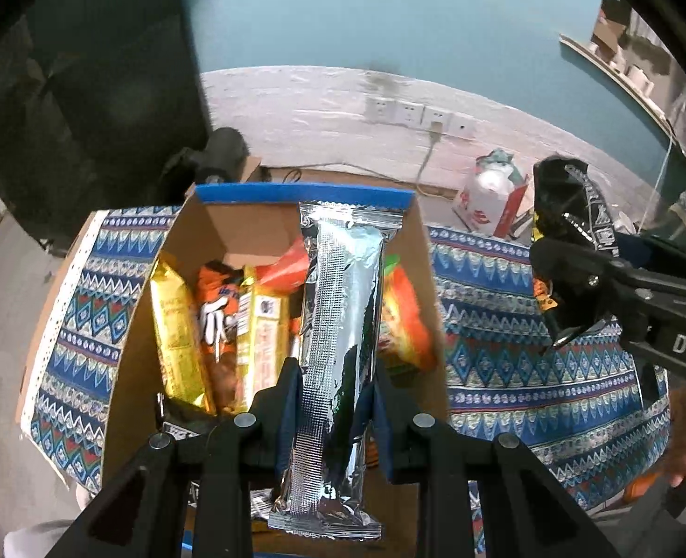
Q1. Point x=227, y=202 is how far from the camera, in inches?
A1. 10.7 in

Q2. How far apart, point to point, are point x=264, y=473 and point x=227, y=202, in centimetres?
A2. 26.7 cm

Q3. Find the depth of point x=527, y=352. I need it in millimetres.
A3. 304 mm

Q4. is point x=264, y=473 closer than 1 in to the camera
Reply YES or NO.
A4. NO

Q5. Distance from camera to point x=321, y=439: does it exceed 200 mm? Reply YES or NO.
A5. NO

